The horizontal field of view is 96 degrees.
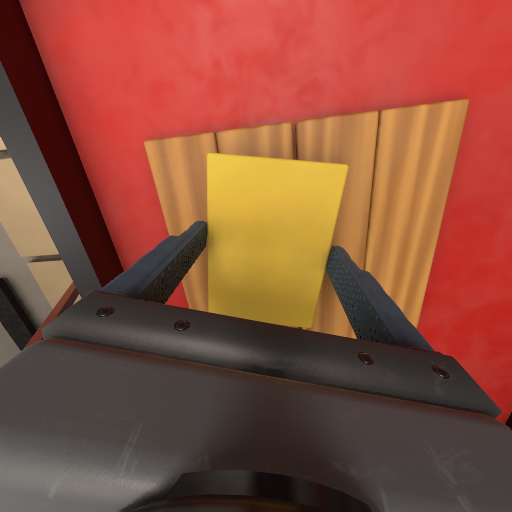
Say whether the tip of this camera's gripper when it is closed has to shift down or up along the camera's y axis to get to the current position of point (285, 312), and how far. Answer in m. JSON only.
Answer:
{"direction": "down", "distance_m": 0.066}

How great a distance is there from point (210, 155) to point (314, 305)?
0.16m

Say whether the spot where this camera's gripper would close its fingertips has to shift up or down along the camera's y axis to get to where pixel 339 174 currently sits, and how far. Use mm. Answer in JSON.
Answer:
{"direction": "up", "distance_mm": 53}

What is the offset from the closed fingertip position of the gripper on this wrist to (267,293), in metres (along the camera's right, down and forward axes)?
(0.000, 0.046, 0.014)

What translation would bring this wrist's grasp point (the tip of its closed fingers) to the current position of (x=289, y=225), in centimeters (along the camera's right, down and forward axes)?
(1.7, -1.7, -1.5)

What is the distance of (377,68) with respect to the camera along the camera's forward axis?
18.7cm

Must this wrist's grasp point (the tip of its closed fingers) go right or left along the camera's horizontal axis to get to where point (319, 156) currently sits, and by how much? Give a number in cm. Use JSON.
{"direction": "right", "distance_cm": 4.7}

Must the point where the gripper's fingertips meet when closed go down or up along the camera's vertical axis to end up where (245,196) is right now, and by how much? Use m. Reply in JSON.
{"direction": "up", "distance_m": 0.039}

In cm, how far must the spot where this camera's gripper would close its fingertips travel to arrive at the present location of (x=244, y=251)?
2.2

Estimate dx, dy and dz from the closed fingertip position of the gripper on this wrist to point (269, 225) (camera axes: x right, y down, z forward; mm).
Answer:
(1, -17, -14)

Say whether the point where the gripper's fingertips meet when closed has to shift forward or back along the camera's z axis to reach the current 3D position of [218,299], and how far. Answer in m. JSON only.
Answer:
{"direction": "forward", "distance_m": 0.021}

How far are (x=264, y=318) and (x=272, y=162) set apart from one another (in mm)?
149

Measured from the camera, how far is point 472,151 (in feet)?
0.68

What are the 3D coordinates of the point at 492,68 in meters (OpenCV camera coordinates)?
(0.189, -0.150, 0.182)

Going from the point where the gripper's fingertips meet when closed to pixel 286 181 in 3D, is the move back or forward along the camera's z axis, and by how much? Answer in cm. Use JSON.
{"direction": "back", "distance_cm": 2.9}

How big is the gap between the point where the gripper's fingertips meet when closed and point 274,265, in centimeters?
1.9

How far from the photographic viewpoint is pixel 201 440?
0.04 m

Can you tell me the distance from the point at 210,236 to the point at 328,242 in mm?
103

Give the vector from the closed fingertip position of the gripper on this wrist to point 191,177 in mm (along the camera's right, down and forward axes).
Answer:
(-74, -68, 15)

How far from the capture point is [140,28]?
18.7 cm
